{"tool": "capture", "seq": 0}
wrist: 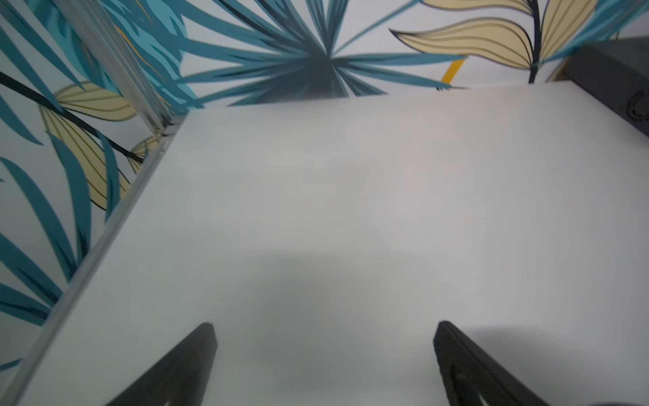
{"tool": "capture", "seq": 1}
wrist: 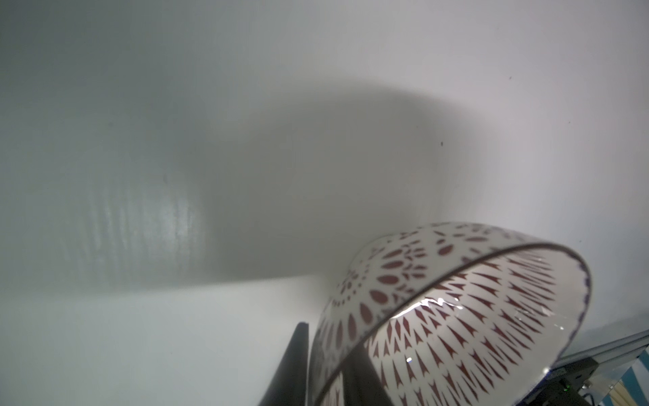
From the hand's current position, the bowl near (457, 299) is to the right.
